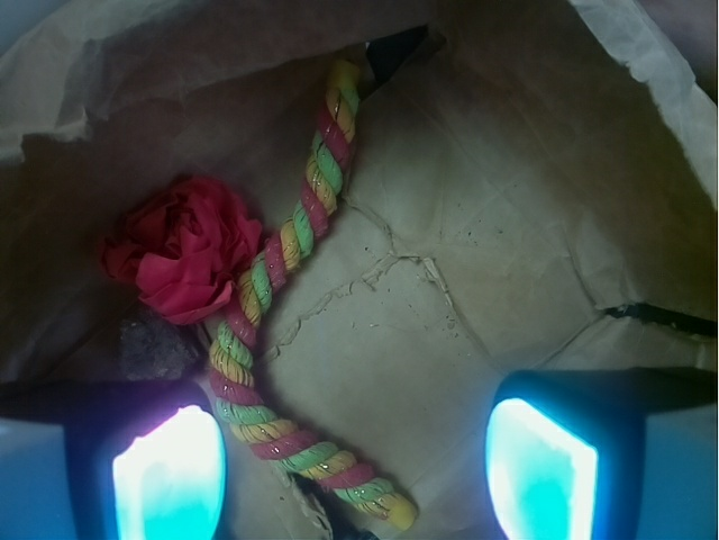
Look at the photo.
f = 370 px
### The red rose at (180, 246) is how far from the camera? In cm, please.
13.2 cm

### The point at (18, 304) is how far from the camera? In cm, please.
13.3 cm

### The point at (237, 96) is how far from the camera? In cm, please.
14.2 cm

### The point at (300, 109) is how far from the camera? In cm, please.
16.5 cm

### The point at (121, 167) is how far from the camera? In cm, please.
13.3 cm

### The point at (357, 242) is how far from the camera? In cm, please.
17.1 cm

